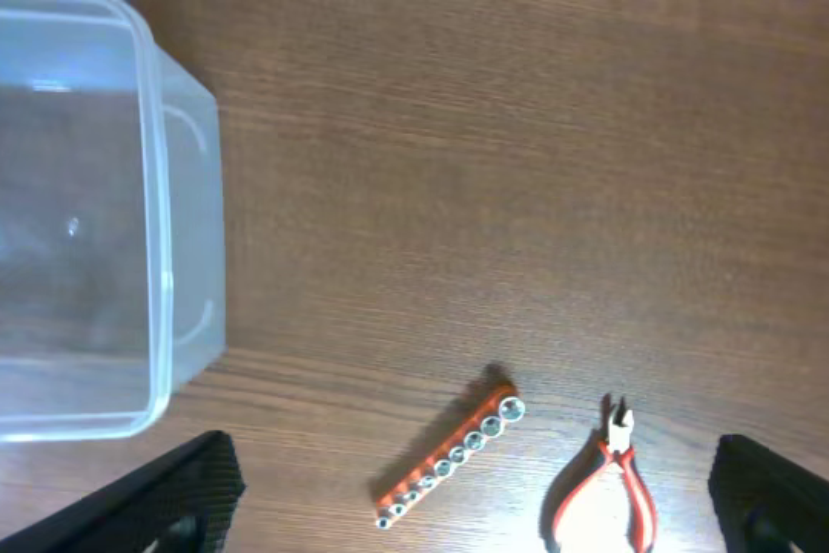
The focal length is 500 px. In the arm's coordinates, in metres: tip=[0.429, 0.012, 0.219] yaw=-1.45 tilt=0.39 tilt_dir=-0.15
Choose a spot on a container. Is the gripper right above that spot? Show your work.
Container: at (103, 245)
Going straight down, the gripper lands at: (433, 310)
Offset right in the picture ≈ -0.200 m
Offset up in the picture ≈ 0.041 m
Picture right, in the arm's axes = (cos(yaw), sin(yaw)) = (cos(-1.45), sin(-1.45)) = (0.121, -0.993)
Picture up, in the arm's axes = (-sin(yaw), cos(yaw)) = (0.993, 0.121)
Move = offset right × picture right + offset up × picture up = -0.200 × (0.121, -0.993) + 0.041 × (0.993, 0.121) = (0.017, 0.204) m
New position = tip + move = (0.429, 0.012) + (0.017, 0.204) = (0.446, 0.216) m
Length of the move = √(0.017² + 0.204²) = 0.205 m
Lined up (within 0.02 m)? 0.205 ≥ 0.02, so no
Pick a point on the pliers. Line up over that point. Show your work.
Pliers: at (616, 450)
Going straight down, the gripper lands at: (433, 310)
Offset right in the picture ≈ 0.122 m
Offset up in the picture ≈ -0.096 m
Picture right, in the arm's axes = (cos(yaw), sin(yaw)) = (cos(-1.45), sin(-1.45)) = (0.121, -0.993)
Picture up, in the arm's axes = (-sin(yaw), cos(yaw)) = (0.993, 0.121)
Move = offset right × picture right + offset up × picture up = 0.122 × (0.121, -0.993) + (-0.096) × (0.993, 0.121) = (-0.081, -0.133) m
New position = tip + move = (0.429, 0.012) + (-0.081, -0.133) = (0.348, -0.121) m
Length of the move = √((-0.081)² + (-0.133)²) = 0.156 m
Lined up before the move (within 0.02 m)? 0.156 ≥ 0.02, so no
